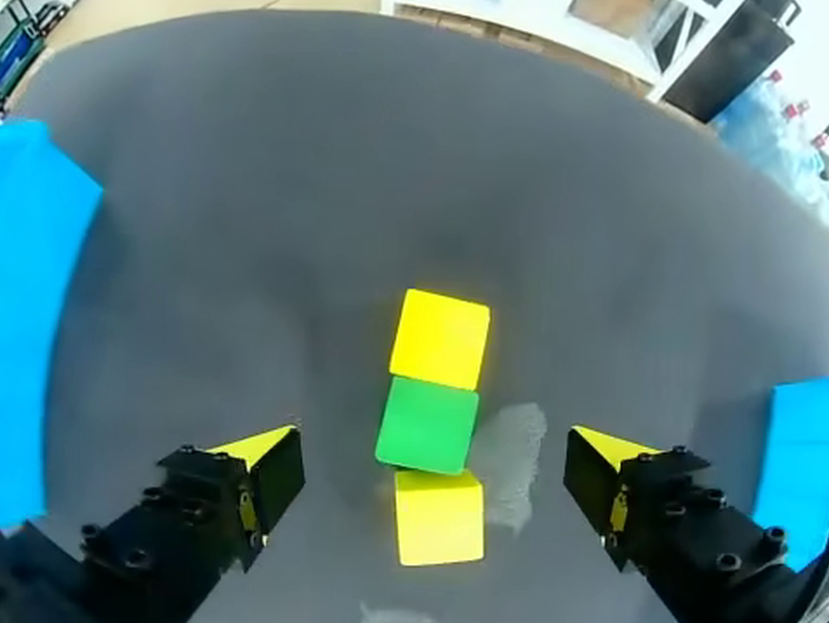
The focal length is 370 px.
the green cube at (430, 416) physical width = 1.1 in
